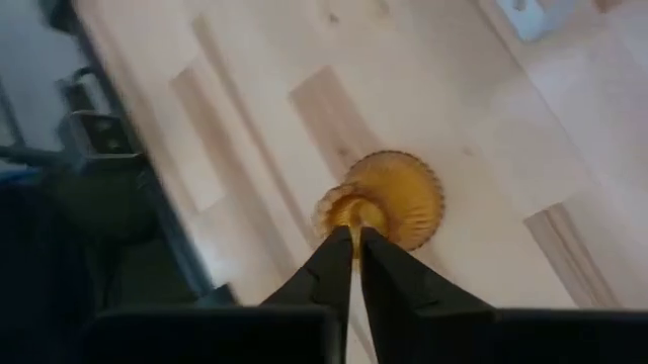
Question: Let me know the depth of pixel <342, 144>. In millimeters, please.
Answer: In camera coordinates, pixel <342, 144> has a depth of 228 mm.

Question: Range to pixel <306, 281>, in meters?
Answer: The distance between the lens and pixel <306, 281> is 0.068 m.

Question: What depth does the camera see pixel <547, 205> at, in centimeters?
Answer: In camera coordinates, pixel <547, 205> has a depth of 18.6 cm.

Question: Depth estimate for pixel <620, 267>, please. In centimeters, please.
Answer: The z-distance from the camera to pixel <620, 267> is 17.6 cm.

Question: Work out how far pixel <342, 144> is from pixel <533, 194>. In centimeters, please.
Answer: A straight line from pixel <342, 144> to pixel <533, 194> would be 11.9 cm long.

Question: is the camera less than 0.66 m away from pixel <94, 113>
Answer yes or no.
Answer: yes

